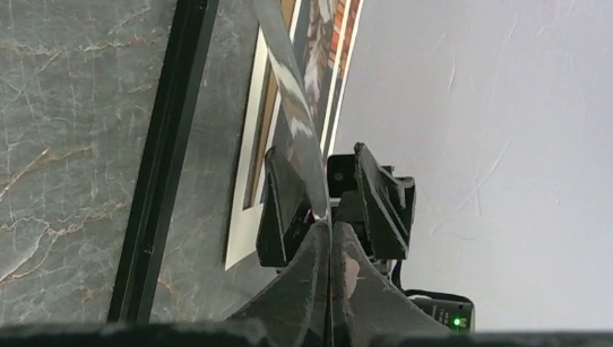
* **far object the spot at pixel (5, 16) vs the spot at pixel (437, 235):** The spot at pixel (437, 235).
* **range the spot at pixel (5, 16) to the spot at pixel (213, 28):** 16 cm.
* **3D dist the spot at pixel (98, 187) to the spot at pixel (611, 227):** 75 cm.
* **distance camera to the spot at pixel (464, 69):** 78 cm.
